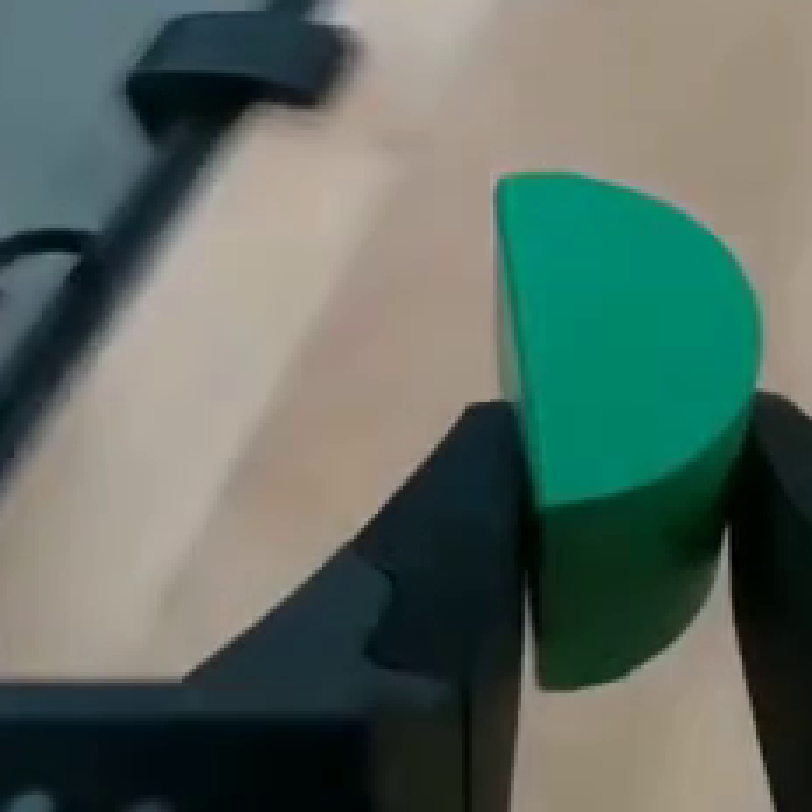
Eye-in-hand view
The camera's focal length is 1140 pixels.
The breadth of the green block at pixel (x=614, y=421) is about 1.7 centimeters.
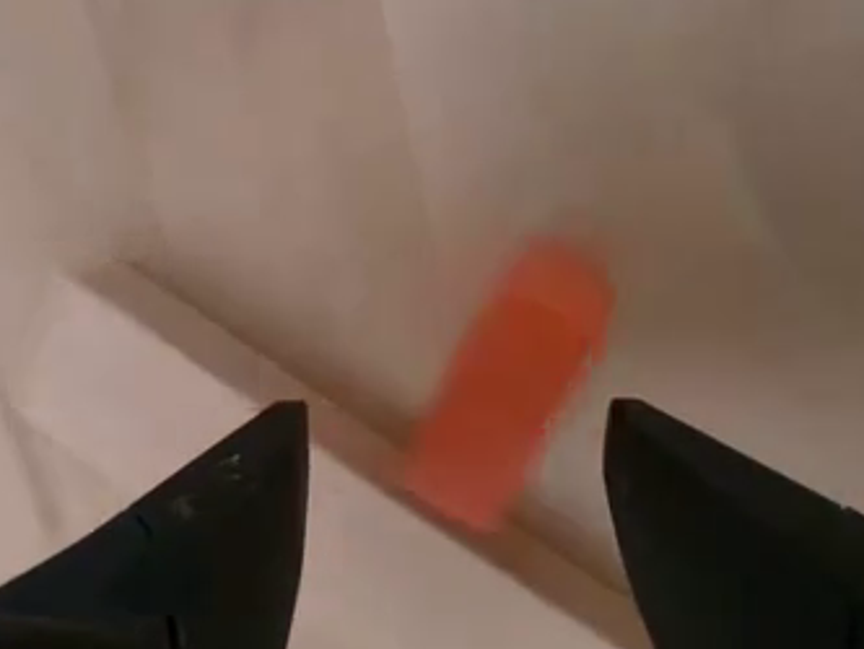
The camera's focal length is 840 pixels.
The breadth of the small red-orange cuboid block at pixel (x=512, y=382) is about 1.8 centimeters.
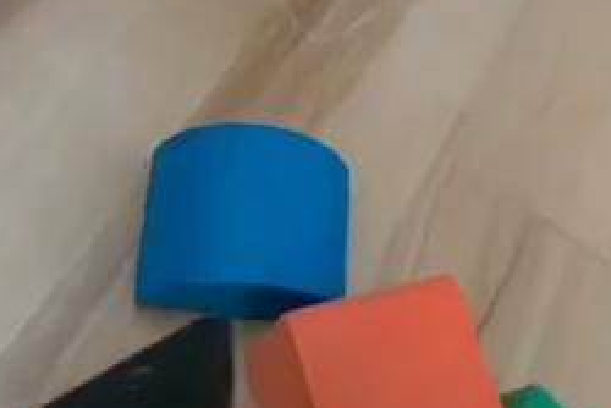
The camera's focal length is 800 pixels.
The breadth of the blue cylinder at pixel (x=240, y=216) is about 3.5 centimeters.
